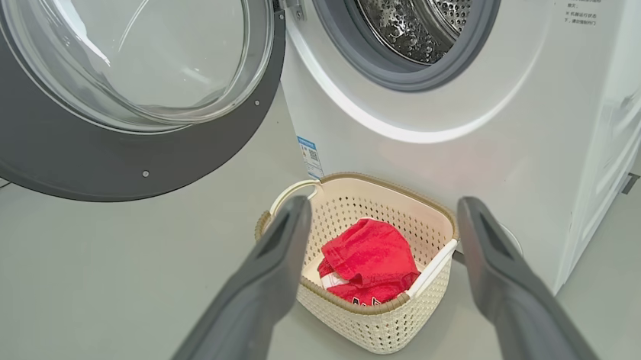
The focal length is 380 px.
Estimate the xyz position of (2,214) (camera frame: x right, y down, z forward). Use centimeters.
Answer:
(-86.4, 9.7, 109.6)

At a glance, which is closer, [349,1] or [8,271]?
[349,1]

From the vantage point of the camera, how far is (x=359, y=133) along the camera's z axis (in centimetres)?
63.2

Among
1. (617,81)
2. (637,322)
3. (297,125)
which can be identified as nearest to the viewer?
(617,81)

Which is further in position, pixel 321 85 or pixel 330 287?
pixel 321 85

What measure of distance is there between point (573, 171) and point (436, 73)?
210 mm

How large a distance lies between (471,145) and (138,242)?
72.2 centimetres

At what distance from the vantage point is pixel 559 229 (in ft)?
1.433

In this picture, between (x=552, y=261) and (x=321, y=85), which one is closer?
(x=552, y=261)

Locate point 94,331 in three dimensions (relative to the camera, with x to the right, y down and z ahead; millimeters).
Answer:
(-384, 259, 660)

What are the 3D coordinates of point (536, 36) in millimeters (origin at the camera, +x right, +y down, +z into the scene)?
(222, -149, 368)

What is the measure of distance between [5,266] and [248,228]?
0.550m

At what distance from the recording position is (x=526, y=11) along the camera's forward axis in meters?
0.369

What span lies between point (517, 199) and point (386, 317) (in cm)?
23.0

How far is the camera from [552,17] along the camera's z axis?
1.116ft

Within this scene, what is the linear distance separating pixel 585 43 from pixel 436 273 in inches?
11.71

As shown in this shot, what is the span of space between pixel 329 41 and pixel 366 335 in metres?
0.453

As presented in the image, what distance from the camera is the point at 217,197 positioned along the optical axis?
3.089 ft

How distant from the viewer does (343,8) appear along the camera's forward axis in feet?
1.992

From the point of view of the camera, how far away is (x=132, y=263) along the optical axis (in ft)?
2.607

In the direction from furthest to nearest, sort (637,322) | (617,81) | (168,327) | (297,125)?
1. (297,125)
2. (168,327)
3. (637,322)
4. (617,81)

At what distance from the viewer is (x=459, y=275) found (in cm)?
59.8

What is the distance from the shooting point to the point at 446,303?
0.564 m
